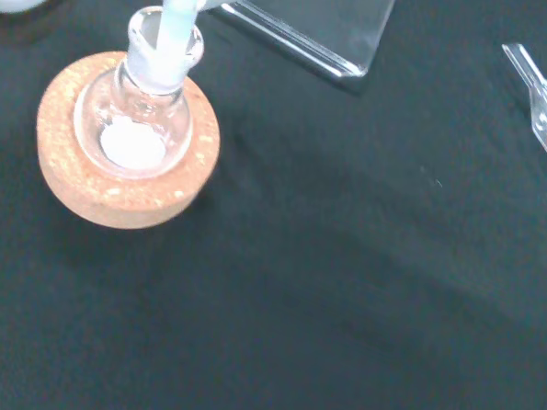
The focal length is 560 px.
Query: How far does the camera sit from point <324, 111>? Report lengths in cm. Round it. Leave out the unit.
Result: 33
Query: Tell me how far it is between point <491, 166> and point <268, 348>. Report lengths in cm. Round it. Leave out the unit.
Result: 19
Query: Distance of point <268, 348> from the lens? Report lengths in cm. Round it. Leave out the unit.
Result: 27
Query: Can you estimate how far point <165, 310> is from point <534, 407>? Report lengths in cm. Round it. Leave out the unit.
Result: 21
Query: For point <521, 318> and point <165, 310>, how much farther from the camera is the first? Report lengths in cm. Round it. Leave out the unit.
Result: 7
Query: How far off is point <491, 166> from whoever took this picture? Report lengths in cm. Round it. Leave out the unit.
Result: 36
